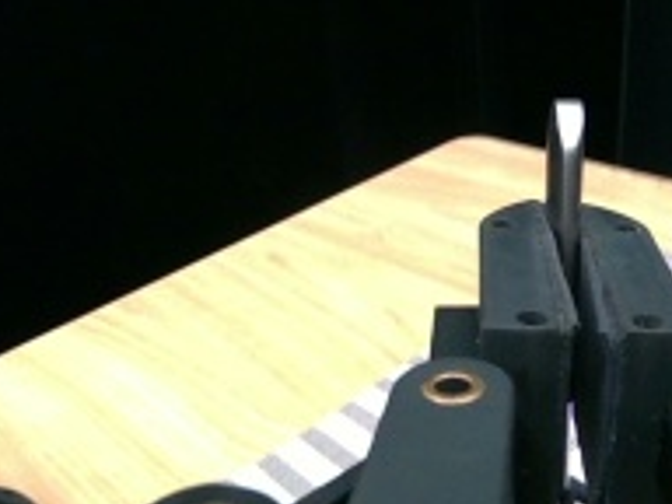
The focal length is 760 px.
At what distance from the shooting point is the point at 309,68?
1.388m

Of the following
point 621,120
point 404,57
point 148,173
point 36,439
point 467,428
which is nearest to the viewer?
point 467,428

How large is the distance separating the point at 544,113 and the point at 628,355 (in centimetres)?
149.6

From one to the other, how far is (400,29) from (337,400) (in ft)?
3.943

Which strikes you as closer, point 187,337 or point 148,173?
point 187,337

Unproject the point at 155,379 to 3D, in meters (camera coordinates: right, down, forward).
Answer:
(-0.091, 0.066, 0.428)

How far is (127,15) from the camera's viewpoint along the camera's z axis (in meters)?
1.155

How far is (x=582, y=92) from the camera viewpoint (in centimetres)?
139.9

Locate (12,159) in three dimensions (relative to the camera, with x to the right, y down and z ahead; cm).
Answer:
(-42.0, -12.6, 111.3)

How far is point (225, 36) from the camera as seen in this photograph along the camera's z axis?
4.153ft

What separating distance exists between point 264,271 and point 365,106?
40.46 inches

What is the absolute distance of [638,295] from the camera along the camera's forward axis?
0.078 m

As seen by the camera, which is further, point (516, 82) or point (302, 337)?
point (516, 82)

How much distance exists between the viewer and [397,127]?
1.548 metres

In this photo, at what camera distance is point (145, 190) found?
125.5 centimetres

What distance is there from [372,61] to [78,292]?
2.156 ft

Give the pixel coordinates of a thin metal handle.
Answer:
[565,155]

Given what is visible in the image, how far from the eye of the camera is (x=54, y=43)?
3.613ft
